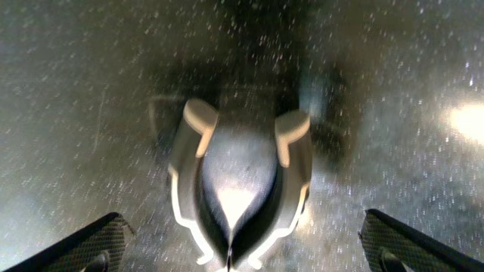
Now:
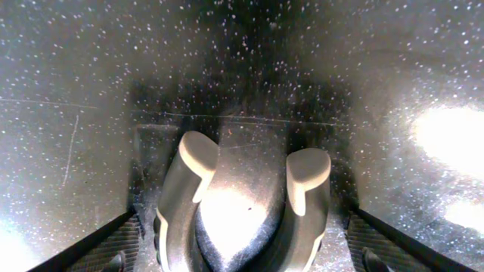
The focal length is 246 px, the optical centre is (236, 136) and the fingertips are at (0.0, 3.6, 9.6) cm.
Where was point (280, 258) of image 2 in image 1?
[275, 208]
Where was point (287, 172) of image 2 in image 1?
[275, 132]
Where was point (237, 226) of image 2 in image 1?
[239, 185]
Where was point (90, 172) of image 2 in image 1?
[114, 139]
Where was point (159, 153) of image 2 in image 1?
[170, 120]
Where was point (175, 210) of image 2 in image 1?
[183, 164]
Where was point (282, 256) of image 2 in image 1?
[276, 206]
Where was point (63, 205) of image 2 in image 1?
[93, 170]
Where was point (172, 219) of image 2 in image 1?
[181, 173]
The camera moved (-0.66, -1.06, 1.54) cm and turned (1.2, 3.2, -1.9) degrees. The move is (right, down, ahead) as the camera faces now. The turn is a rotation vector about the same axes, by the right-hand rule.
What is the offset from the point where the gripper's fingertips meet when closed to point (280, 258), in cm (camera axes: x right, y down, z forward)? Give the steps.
Match in image 1: (275, 208)
Lens distortion: small
With the camera's turn undone = (275, 208) rotated by (-1.2, -3.2, 1.9) degrees = (259, 214)
Disparity in y = 214 - 258 = -44 px
Pixels from centre = 214 - 136 = 78 px
Depth = (focal length * move down - pixels from centre * move ahead) / disparity = (246 * (-1.06) - 78 * 1.54) / (-44) = (-260.76 - 120.12) / (-44) = -380.88 / (-44) = 8.7 cm
Right of the camera = (x - centre x) * depth / focal length = (280 - 236) * 8.7 / 246 = 1.6 cm
Down from the camera = (y - centre y) * depth / focal length = (258 - 136) * 8.7 / 246 = 4.3 cm
From the fingertips = (right, down, depth) - fingertips = (1.6, 4.3, 8.7) - (0.0, 3.6, 9.6) = (1.6, 0.7, -0.9) cm
Between the fingers? yes
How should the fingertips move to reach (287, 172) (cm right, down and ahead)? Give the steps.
Match in image 1: (275, 132)
Lens distortion: small
With the camera's turn undone = (275, 132) rotated by (-1.2, -3.2, 1.9) degrees = (261, 138)
Disparity in y = 138 - 172 = -34 px
Pixels from centre = 138 - 136 = 2 px
Depth = (focal length * move down - pixels from centre * move ahead) / disparity = (246 * (-1.06) - 2 * 1.54) / (-34) = (-260.76 - 3.08) / (-34) = -263.84 / (-34) = 7.8 cm
Right of the camera = (x - centre x) * depth / focal length = (287 - 236) * 7.8 / 246 = 1.6 cm
Down from the camera = (y - centre y) * depth / focal length = (172 - 136) * 7.8 / 246 = 1.1 cm
From the fingertips = (right, down, depth) - fingertips = (1.6, 1.1, 7.8) - (0.0, 3.6, 9.6) = (1.6, -2.5, -1.8) cm
Between the fingers? no
